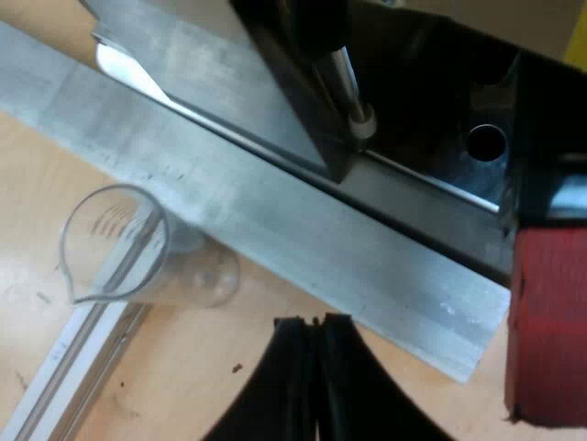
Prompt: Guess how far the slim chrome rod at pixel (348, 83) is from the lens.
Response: 22 centimetres

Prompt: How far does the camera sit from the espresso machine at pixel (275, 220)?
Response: 30 centimetres

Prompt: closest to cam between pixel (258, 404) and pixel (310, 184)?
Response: Pixel (258, 404)

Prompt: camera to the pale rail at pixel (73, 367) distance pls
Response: 33 centimetres

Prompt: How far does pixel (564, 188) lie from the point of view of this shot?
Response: 14 centimetres

